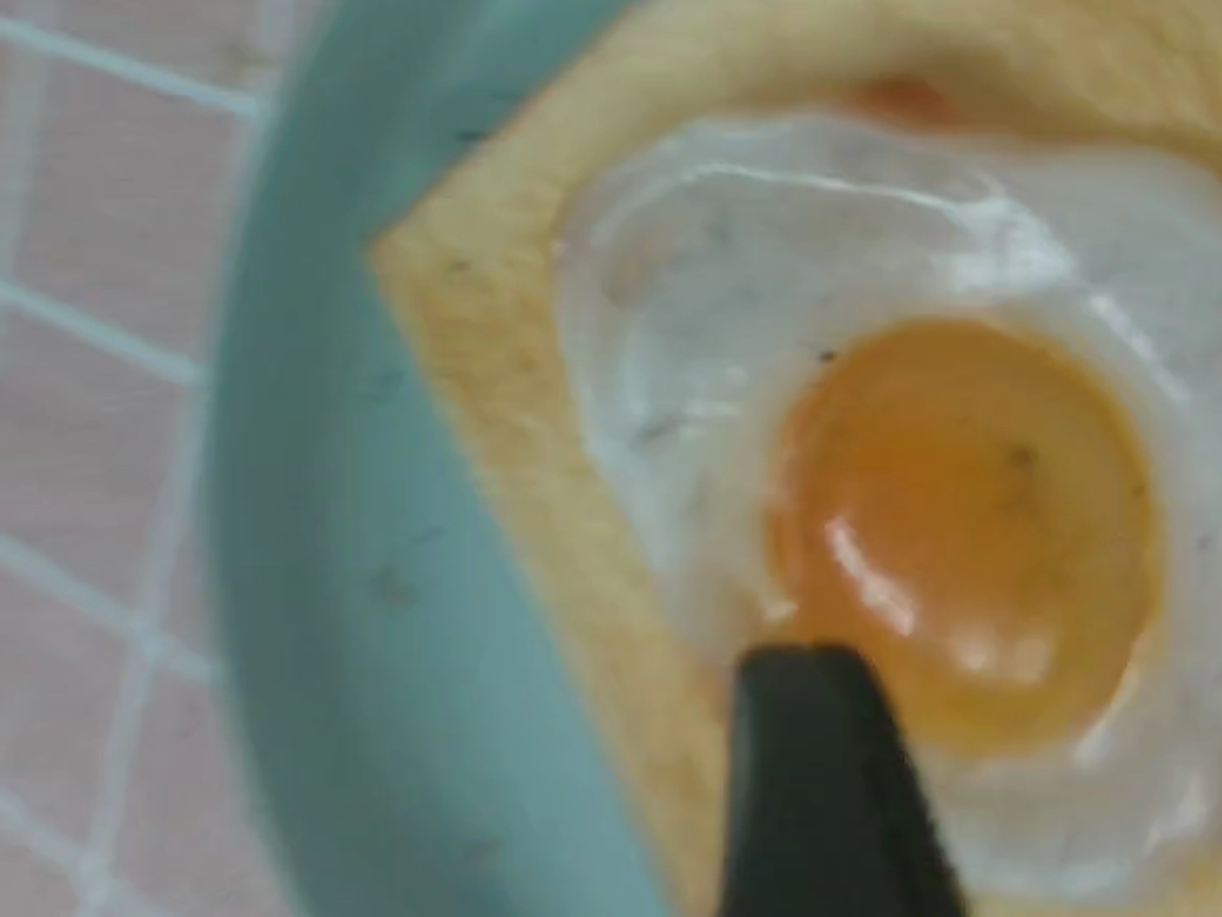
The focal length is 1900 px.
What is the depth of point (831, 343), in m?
0.176
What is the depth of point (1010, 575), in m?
0.166
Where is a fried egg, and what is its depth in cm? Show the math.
Location: (991, 440)
Opposite edges: (831, 112), (1200, 849)
Span in the image = √((1200 − 831)² + (849 − 112)²) = 824 px
True span ≈ 7.1 cm
Distance = focal length × true span ÷ span in the image = 1900 × 7.1 ÷ 824 = 16.4 cm
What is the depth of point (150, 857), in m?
0.290
